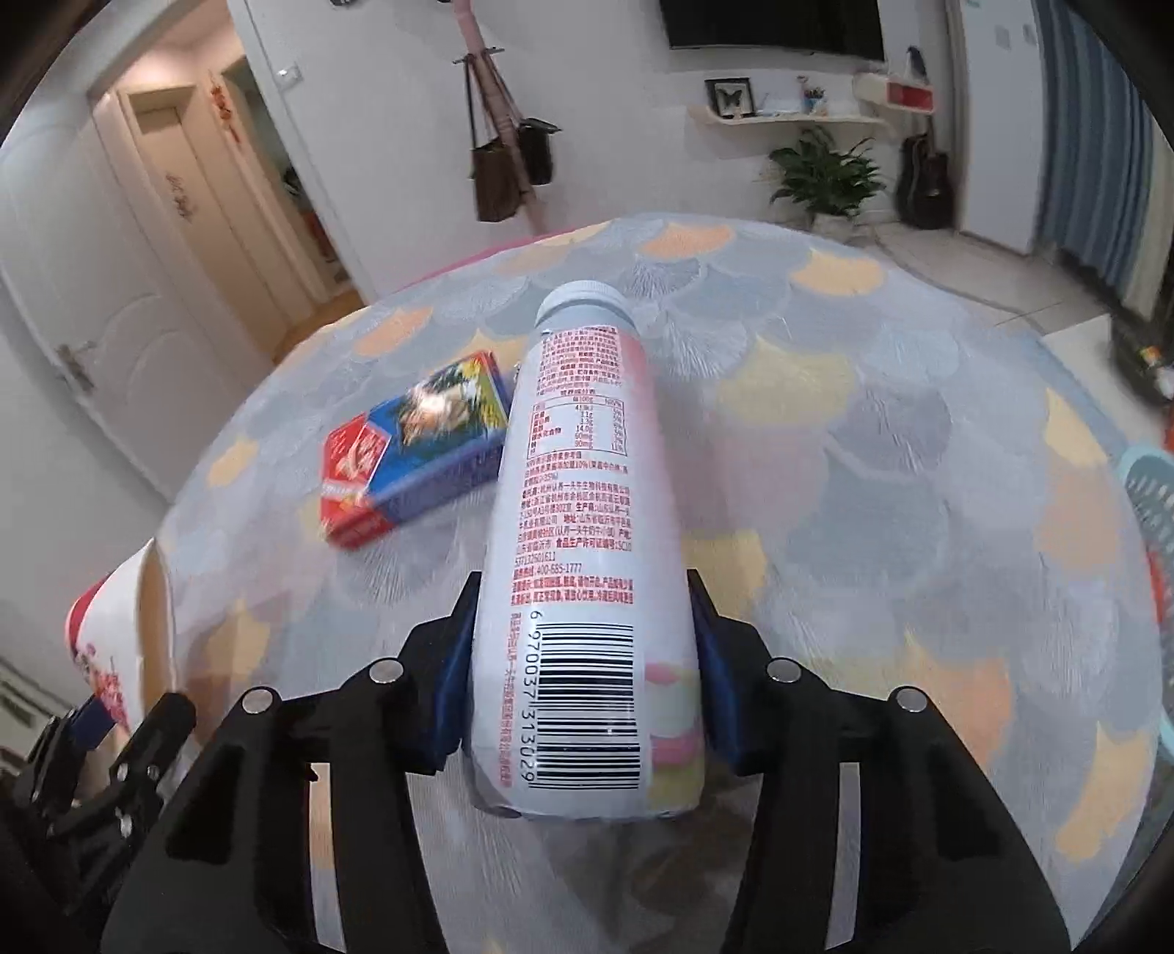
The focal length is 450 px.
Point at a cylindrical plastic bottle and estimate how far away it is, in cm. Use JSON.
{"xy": [585, 650], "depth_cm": 7.6}
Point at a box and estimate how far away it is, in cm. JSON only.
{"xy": [434, 442], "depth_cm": 15.7}
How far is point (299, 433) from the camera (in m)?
0.23
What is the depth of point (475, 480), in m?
0.16
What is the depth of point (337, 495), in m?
0.16
